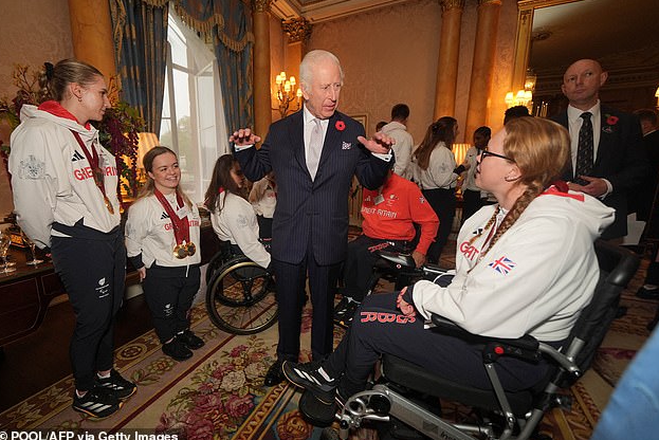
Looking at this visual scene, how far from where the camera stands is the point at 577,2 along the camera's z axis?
4.62 metres

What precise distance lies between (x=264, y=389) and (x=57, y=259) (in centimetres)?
133

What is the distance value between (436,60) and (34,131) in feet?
20.0

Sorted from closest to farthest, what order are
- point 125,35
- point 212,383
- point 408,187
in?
point 212,383 < point 408,187 < point 125,35

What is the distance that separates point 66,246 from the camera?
1.45 meters

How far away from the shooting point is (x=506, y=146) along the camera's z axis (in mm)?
1141

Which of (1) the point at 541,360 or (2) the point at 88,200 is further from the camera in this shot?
(2) the point at 88,200

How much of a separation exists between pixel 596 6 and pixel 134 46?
645 centimetres

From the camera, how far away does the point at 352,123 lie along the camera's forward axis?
1.66m

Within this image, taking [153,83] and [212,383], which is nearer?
[212,383]

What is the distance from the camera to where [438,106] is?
216 inches

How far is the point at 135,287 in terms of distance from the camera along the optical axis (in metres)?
3.21

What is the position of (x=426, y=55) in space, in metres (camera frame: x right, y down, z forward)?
(1.85, -3.13, 5.78)

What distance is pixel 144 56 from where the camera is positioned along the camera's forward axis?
3.81 meters

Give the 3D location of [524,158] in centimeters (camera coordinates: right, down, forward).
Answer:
(71, -22, 110)

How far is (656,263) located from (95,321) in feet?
17.2

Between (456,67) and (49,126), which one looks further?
(456,67)

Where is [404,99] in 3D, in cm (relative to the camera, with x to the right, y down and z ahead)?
(151, -242, 611)

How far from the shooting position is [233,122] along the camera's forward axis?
543cm

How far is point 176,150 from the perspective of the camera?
15.7ft

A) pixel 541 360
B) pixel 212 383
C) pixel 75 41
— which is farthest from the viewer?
pixel 75 41

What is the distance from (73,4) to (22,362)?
3.18 meters

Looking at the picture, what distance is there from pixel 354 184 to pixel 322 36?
11.0ft
